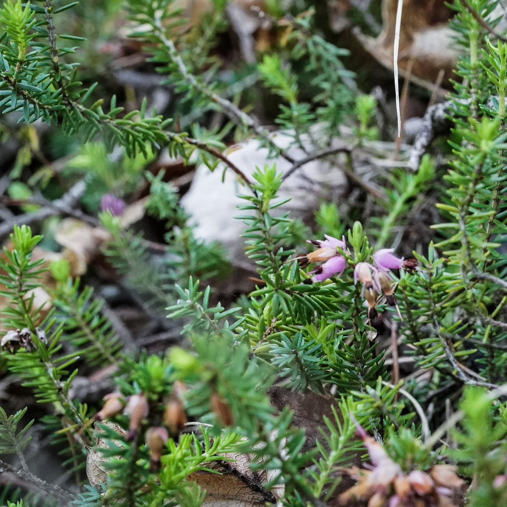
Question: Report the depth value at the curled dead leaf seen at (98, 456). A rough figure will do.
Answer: 12 centimeters

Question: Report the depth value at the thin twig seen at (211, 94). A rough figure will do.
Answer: 17 centimeters

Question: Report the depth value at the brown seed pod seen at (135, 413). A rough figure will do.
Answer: 10 centimeters

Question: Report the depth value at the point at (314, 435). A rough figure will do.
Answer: 13 centimeters

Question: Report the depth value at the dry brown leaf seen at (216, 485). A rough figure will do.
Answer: 12 centimeters

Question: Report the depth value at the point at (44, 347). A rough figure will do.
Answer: 13 centimeters

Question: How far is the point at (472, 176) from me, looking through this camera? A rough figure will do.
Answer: 11 centimeters

